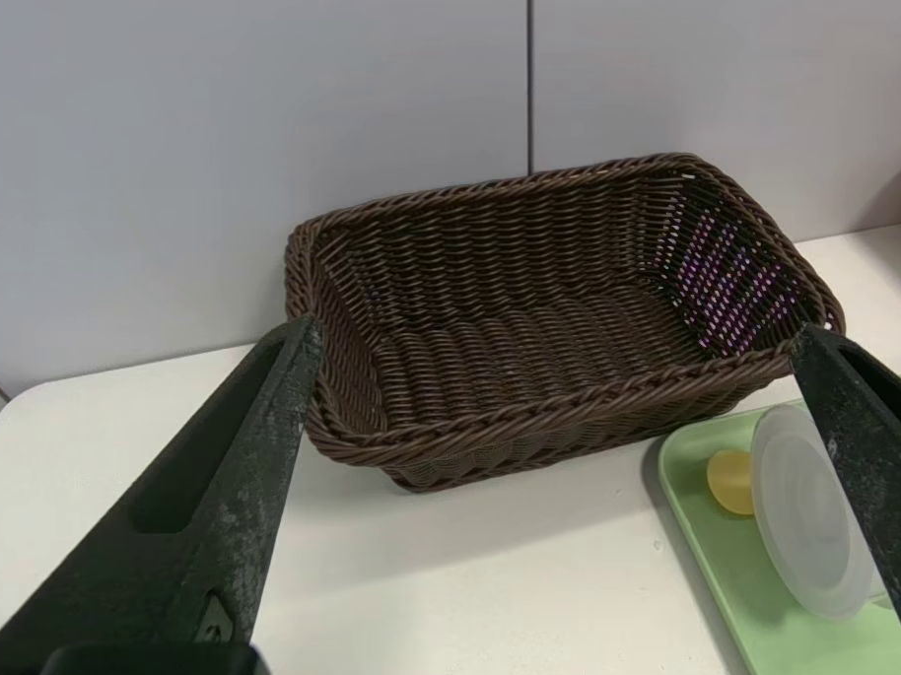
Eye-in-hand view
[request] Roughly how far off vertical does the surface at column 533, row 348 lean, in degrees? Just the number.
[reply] 88
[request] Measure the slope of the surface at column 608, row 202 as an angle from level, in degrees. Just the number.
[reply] 84
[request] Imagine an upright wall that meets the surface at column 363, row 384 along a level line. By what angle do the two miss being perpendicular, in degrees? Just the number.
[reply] 73
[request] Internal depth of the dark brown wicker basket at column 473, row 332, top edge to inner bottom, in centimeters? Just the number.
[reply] 9.4
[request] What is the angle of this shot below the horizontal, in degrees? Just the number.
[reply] 44
